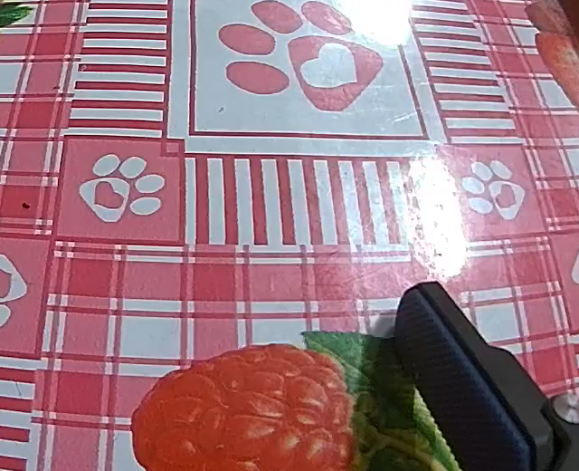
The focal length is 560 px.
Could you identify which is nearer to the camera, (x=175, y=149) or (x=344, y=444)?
(x=344, y=444)

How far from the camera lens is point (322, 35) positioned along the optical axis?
0.161 meters

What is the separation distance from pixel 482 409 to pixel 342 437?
0.118 ft

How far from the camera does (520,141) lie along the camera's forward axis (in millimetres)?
156

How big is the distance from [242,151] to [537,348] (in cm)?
9.1

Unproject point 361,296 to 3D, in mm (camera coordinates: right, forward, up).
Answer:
(17, 127, -14)

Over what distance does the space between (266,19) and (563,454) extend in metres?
0.141

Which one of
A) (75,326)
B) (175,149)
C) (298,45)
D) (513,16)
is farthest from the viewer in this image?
(513,16)

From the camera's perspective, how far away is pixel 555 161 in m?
0.155

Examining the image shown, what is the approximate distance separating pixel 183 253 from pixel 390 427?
0.199 ft

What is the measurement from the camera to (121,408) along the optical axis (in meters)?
0.106

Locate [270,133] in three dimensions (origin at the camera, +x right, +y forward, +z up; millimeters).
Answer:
(-5, 142, 26)

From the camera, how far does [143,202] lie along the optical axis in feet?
0.415

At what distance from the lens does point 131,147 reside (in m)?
0.132

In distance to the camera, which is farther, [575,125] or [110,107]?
[575,125]

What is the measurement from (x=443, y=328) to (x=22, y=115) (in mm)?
113

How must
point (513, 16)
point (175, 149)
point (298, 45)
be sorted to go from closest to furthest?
point (175, 149) < point (298, 45) < point (513, 16)

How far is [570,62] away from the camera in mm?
176

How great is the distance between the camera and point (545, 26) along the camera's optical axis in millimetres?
182

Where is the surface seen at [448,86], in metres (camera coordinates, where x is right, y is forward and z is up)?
(0.050, 0.160, 0.043)

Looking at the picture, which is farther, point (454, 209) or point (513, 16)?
point (513, 16)

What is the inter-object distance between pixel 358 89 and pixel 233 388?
0.089 m

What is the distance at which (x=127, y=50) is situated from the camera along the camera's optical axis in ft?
0.477
